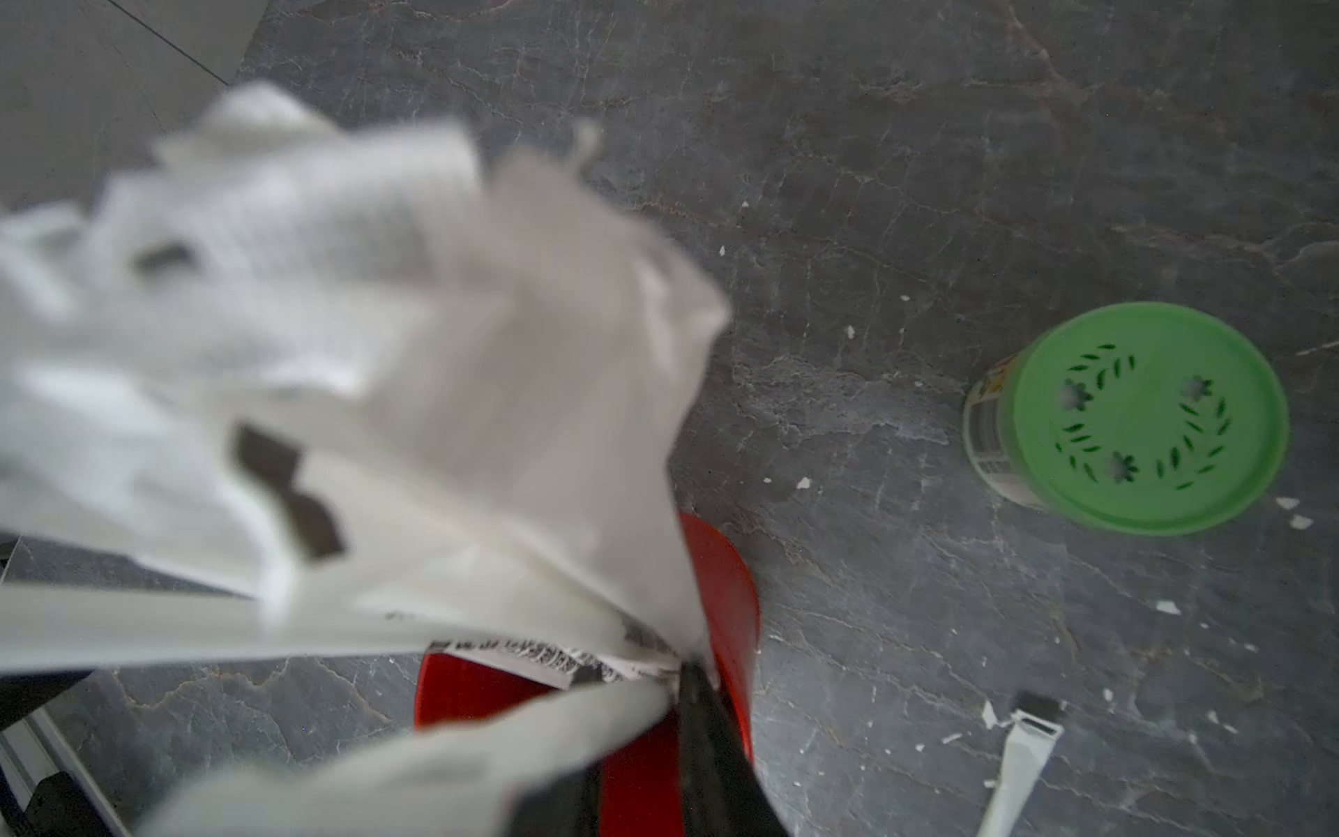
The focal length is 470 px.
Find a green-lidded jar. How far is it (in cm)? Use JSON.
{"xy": [1146, 420], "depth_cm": 14.5}
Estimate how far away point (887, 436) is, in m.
0.208
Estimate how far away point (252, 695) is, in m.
0.288
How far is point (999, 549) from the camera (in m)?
0.194
